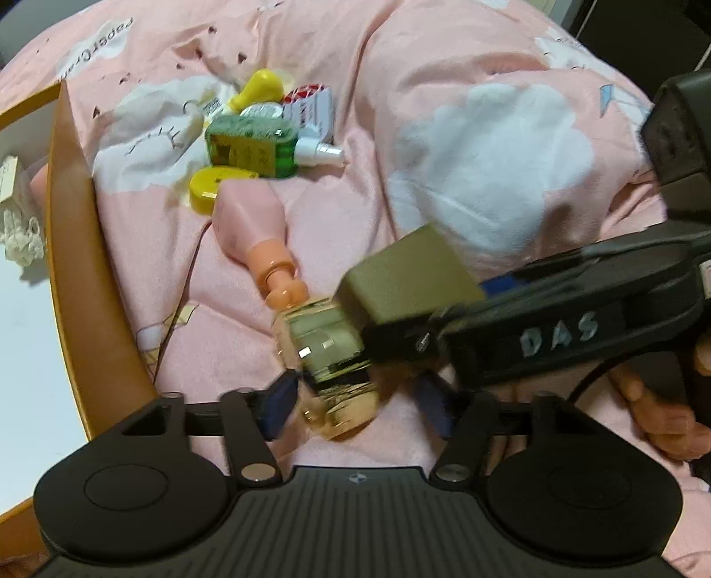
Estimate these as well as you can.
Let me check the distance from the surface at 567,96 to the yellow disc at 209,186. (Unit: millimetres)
268 mm.
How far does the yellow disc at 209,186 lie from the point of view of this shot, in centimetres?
22.2 cm.
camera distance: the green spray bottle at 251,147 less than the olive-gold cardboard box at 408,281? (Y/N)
N.
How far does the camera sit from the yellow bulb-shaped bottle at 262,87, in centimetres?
24.9 cm.
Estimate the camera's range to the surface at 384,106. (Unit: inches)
8.3 in.
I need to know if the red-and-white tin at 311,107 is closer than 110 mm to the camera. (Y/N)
N.
